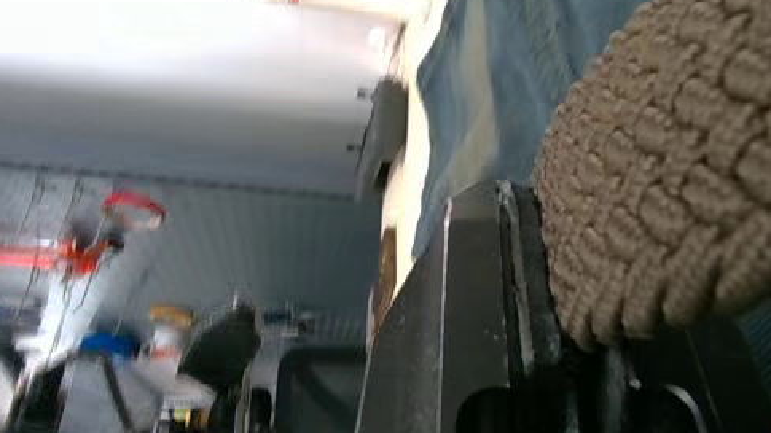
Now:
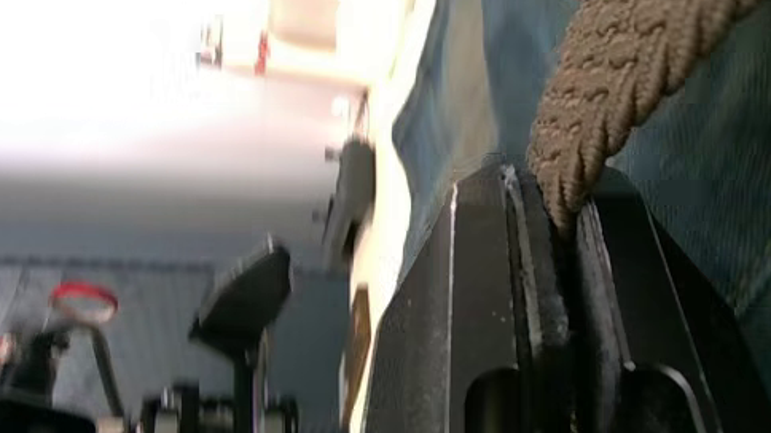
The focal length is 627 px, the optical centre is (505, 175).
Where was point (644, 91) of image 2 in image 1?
moved
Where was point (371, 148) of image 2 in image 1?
[404, 89]
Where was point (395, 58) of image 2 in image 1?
[429, 3]
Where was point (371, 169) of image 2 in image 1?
[403, 112]
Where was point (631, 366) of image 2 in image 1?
on the gripper
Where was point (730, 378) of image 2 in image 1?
on the gripper
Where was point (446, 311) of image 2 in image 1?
on the gripper
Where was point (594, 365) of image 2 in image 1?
on the gripper
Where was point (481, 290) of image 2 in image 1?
on the gripper
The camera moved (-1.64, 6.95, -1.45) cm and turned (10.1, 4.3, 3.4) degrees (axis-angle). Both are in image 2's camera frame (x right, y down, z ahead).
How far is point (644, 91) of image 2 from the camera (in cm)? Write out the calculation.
Same point in image 1: it moved, so can't triangulate
Depth: about 6.5 cm
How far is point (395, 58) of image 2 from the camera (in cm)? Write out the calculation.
Same point in image 1: (429, 3)
Lens distortion: small
With the camera's turn undone = (429, 3) rotated by (-10.1, -4.3, -3.4) degrees = (377, 122)
Parallax in y = 122 - 58 = 64 px
Pixels from centre = 122 - 175 = -53 px
Depth = (focal length * move down - pixels from centre * move ahead) / parallax = (627 * 6.95 - (-53) * (-1.45)) / 64 = (4357.65 - 76.85) / 64 = 4280.8 / 64 = 66.9 cm
